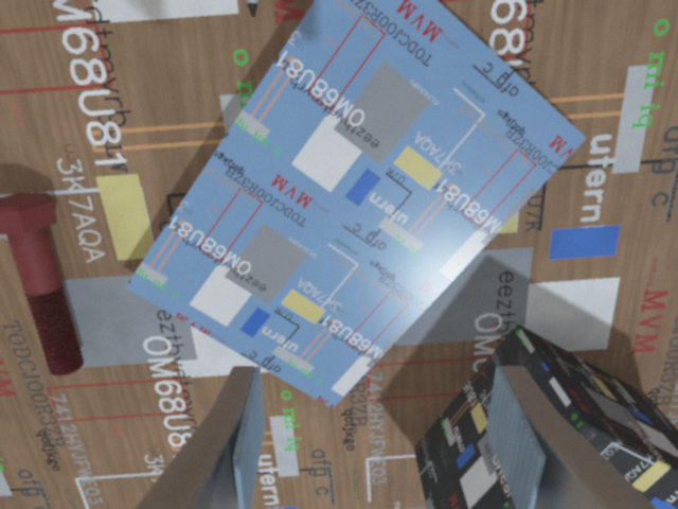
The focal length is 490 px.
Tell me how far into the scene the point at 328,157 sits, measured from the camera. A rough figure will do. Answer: ~260 millimeters.
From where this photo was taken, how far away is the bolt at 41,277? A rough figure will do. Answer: ~274 millimeters.
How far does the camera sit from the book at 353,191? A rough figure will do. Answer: ~268 millimeters.
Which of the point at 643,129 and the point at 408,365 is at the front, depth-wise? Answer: The point at 643,129.
